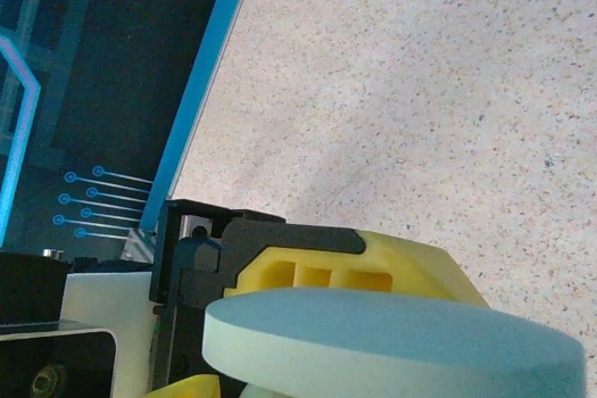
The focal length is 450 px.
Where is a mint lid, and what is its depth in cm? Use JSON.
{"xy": [390, 353], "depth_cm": 5.4}
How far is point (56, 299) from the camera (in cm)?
11.0
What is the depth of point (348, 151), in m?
0.450
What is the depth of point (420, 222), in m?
0.383
